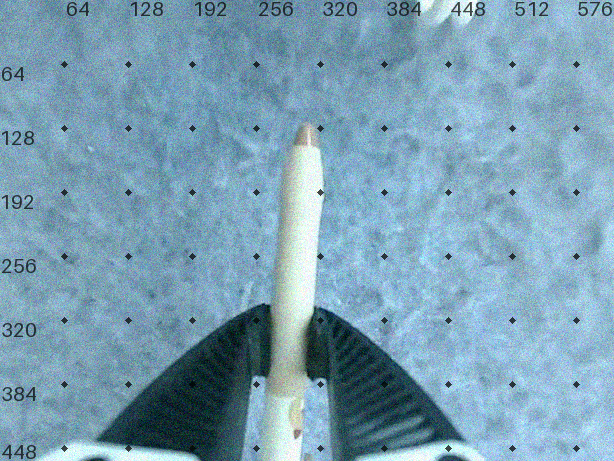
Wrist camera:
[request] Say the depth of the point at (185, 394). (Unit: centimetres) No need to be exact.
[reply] 9 cm.
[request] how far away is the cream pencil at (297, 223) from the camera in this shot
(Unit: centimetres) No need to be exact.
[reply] 12 cm.
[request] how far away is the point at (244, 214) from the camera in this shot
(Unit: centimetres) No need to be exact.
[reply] 16 cm.
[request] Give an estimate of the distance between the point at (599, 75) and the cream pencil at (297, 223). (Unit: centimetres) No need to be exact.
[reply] 12 cm.
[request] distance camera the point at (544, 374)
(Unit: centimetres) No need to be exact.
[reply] 17 cm.
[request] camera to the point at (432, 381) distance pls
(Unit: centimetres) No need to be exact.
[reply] 17 cm.
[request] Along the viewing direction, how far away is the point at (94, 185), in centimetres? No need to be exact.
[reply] 15 cm.
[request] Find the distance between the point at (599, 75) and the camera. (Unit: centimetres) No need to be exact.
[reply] 15 cm.
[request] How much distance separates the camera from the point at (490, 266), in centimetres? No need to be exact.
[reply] 16 cm.
